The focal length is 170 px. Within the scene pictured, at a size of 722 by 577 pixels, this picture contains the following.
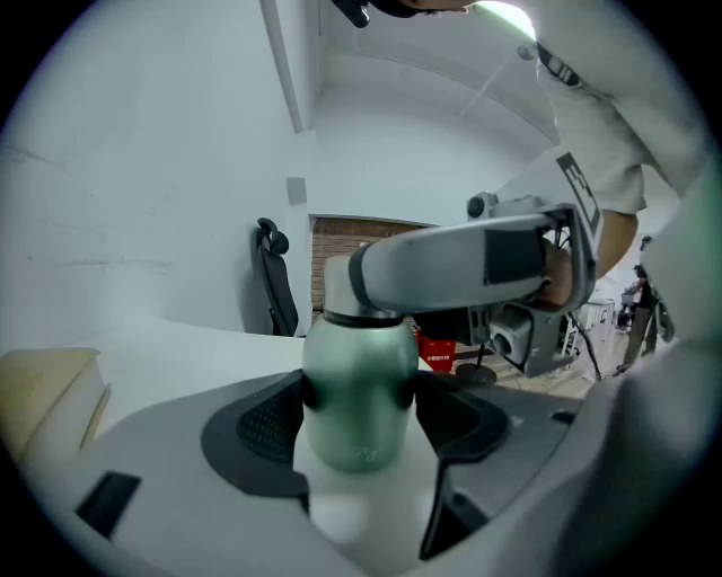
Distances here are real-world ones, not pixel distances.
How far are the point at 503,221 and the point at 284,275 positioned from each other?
3.604 feet

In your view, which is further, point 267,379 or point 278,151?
point 278,151

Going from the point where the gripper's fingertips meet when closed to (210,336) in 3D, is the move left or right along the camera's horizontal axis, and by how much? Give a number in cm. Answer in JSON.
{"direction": "left", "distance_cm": 30.8}

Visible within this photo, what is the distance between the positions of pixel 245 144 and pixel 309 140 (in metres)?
0.898

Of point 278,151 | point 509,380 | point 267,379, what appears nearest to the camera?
point 267,379

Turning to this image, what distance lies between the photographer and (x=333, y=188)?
139.7cm

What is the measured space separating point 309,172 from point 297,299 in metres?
1.130

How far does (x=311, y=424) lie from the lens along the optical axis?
8.2 cm

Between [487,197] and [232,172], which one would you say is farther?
[232,172]

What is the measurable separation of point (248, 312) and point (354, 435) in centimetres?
90.8

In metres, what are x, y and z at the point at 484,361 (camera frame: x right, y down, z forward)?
(1.610, 0.970, 1.830)

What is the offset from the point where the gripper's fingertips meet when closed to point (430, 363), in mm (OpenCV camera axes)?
(699, 726, 1465)

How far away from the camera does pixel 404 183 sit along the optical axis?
1470 mm

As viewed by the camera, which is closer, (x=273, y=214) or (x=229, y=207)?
(x=229, y=207)

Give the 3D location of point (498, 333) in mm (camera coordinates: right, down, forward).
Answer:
(104, 35, 106)

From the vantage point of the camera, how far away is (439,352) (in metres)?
1.564

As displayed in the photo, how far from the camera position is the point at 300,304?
1.436m

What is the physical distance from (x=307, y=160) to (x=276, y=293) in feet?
3.950

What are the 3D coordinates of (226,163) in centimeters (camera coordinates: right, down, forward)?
(-52.5, -48.2, 47.7)

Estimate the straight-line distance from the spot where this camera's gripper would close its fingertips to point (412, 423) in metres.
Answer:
0.086

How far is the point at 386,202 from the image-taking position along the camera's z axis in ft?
4.826

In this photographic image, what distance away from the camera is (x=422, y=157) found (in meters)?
1.468

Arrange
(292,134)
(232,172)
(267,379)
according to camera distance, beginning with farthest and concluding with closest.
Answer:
(292,134), (232,172), (267,379)

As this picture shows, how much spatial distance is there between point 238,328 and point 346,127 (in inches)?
77.80

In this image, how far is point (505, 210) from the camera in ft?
0.317

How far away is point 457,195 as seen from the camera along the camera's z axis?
1549 millimetres

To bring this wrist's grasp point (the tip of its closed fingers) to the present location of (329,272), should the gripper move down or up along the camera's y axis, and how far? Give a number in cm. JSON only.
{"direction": "up", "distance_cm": 6.1}
